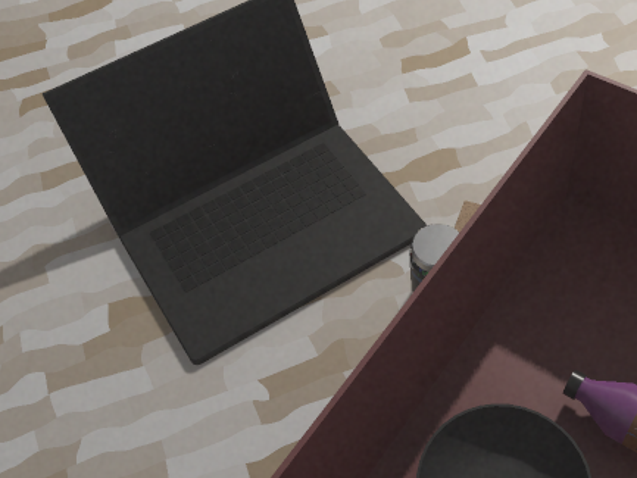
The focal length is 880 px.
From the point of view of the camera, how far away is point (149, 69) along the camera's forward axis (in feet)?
3.583

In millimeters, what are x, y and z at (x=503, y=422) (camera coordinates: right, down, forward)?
(197, 196, 926)

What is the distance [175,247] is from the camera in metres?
1.129

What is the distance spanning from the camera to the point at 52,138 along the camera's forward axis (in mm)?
1286

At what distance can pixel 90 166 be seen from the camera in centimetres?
110.4

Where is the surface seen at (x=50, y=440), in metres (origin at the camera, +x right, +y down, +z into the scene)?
(-0.299, 0.226, 1.006)

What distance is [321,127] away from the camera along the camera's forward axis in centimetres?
121.4

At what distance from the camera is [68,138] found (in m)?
1.082

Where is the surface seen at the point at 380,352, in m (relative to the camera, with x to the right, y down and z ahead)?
(0.056, 0.101, 0.785)

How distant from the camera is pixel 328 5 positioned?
1.394m

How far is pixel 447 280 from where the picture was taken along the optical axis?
0.856 m

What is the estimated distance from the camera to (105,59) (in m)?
1.376
